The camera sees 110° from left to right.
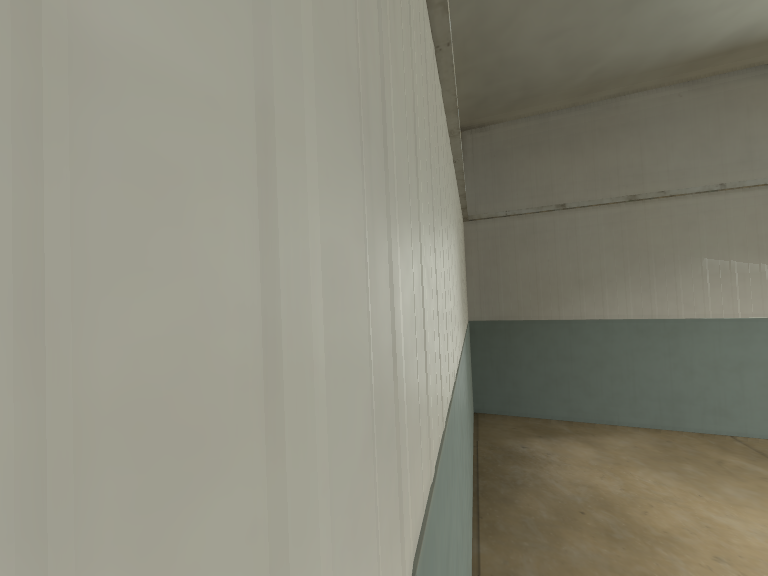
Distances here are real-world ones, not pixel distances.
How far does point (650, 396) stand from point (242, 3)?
441.7 cm

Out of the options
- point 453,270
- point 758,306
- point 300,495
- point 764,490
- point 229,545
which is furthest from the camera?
point 758,306

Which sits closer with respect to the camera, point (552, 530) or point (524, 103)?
point (552, 530)

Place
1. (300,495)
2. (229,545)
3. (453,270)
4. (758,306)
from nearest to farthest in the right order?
1. (229,545)
2. (300,495)
3. (453,270)
4. (758,306)

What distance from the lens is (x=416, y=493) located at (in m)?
0.44

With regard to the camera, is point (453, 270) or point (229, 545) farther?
point (453, 270)

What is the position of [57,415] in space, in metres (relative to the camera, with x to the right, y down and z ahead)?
(-0.085, 0.033, 0.071)

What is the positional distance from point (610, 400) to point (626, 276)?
4.736 feet

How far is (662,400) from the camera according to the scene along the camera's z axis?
300.5 cm

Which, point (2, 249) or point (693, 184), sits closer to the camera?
point (2, 249)

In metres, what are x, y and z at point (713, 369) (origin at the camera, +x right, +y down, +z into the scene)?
(3.476, 0.860, 2.874)

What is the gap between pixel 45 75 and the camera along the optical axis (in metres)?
0.07

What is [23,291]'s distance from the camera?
67 millimetres

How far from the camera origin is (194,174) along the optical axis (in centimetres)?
11.0

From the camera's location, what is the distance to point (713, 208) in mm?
2894

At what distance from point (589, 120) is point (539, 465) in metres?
3.85

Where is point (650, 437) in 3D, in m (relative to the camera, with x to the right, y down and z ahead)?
(2.799, 1.570, 2.861)

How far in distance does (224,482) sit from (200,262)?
0.308 feet

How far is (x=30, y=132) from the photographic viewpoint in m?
0.07

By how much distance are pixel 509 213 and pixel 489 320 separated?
1.40 metres

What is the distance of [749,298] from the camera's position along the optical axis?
2.80 meters

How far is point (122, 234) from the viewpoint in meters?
0.09

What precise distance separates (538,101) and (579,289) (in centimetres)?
226.8
